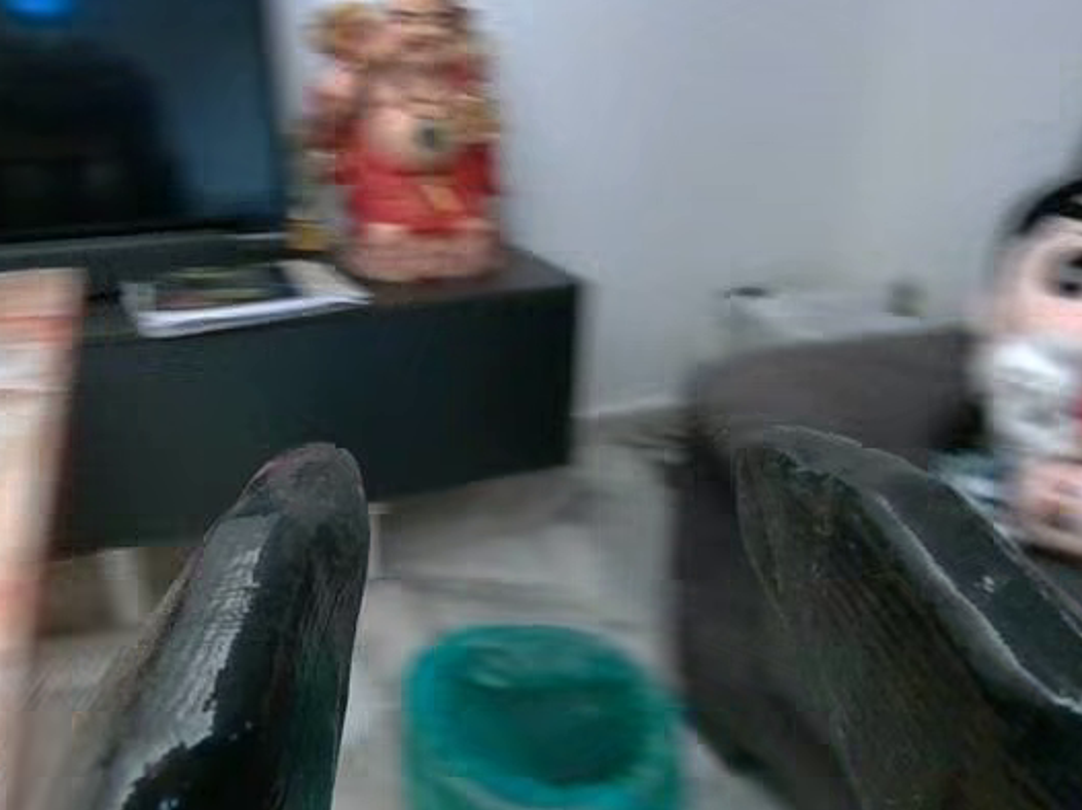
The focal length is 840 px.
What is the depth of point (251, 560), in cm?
7.0
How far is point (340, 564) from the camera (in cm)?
8.3
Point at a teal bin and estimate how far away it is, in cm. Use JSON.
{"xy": [539, 743], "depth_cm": 97.9}
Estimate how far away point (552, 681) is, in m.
0.967
